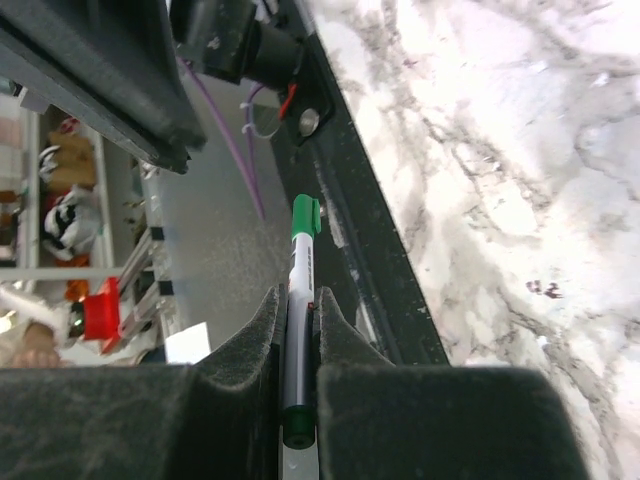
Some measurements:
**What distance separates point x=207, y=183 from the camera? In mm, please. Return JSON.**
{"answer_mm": 638}

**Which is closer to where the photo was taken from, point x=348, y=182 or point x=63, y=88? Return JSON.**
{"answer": "point x=63, y=88"}

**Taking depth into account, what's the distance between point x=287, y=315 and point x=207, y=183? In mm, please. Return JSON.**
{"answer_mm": 554}

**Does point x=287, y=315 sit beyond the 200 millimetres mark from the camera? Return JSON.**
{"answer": false}

